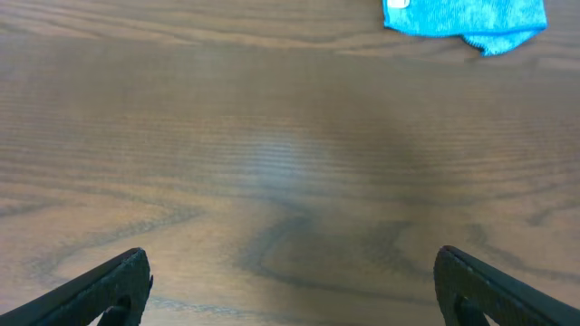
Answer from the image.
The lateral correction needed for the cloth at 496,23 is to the right.
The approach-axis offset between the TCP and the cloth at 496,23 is 28.7 cm.
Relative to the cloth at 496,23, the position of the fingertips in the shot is lower.
